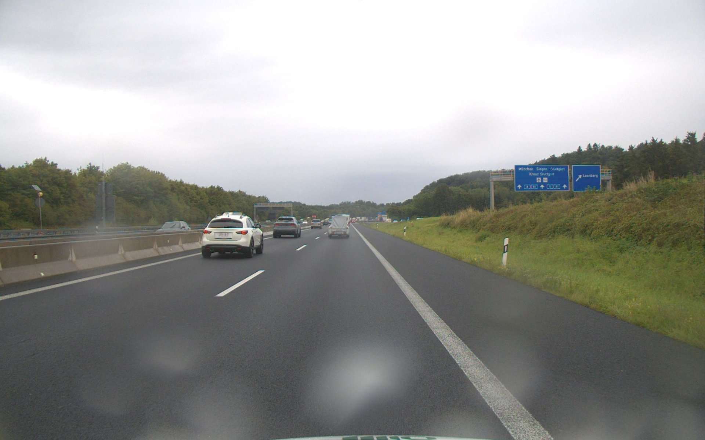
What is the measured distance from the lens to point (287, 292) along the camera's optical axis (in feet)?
41.6

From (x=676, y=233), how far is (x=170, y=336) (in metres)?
14.5

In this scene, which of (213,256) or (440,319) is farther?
(213,256)

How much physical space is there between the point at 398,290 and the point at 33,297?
7.41 m

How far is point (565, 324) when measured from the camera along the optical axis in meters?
8.91

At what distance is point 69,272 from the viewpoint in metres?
15.7

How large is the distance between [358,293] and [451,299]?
2.07 m

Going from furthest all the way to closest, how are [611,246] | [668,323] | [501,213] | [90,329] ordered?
[501,213]
[611,246]
[668,323]
[90,329]

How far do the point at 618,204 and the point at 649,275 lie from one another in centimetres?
855

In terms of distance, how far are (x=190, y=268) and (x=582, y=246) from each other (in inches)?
527

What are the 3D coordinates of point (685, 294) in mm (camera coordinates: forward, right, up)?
(11970, 6605, -1497)

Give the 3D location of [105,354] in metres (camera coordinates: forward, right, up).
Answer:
(6.69, -2.85, -1.49)

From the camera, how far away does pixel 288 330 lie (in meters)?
8.22

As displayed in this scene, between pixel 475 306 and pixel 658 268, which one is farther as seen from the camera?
pixel 658 268

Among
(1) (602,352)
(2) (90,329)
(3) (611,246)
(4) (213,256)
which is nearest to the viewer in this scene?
(1) (602,352)

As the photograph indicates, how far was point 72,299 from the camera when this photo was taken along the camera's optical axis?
36.9 ft

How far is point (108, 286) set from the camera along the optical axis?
1342 centimetres

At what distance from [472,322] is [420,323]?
2.70 feet

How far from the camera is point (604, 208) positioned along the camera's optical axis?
2290cm

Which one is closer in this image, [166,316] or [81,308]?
[166,316]

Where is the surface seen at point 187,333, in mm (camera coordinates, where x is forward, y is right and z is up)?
(7970, -2290, -1503)

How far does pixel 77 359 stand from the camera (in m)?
6.42

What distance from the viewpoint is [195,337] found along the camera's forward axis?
775cm
